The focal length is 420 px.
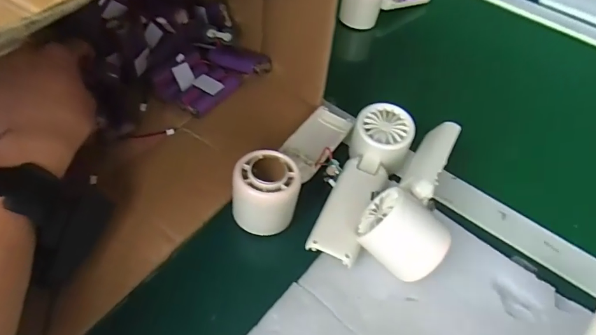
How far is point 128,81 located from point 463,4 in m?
0.526

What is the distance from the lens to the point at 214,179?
0.398 m

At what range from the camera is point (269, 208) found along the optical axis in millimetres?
346

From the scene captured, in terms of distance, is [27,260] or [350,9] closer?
[27,260]

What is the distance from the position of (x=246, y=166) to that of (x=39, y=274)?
165 mm

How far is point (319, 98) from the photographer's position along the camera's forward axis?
1.484 ft

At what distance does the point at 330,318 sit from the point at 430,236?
0.098m

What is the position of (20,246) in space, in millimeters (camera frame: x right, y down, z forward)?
(-172, 49, 260)

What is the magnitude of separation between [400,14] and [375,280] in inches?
18.68

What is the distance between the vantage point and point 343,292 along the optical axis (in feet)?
1.094

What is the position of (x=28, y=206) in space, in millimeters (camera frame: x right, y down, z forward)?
(-173, 25, 268)

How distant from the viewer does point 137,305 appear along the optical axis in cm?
32.5

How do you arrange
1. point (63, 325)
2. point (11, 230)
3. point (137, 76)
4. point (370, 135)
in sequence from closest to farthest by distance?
1. point (11, 230)
2. point (63, 325)
3. point (370, 135)
4. point (137, 76)

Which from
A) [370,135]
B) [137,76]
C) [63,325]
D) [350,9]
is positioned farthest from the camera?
[350,9]

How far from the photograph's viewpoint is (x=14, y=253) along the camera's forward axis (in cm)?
25.4

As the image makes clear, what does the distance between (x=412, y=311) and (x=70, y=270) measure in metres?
0.260

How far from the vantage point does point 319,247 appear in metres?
0.343

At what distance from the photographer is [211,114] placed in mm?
443

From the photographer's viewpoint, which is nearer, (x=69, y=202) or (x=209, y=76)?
(x=69, y=202)

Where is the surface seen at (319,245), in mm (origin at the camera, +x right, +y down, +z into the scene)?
(18, 64, 343)

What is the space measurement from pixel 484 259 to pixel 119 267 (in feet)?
0.996

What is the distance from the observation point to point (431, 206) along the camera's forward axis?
0.384m

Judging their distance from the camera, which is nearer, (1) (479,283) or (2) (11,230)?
(2) (11,230)
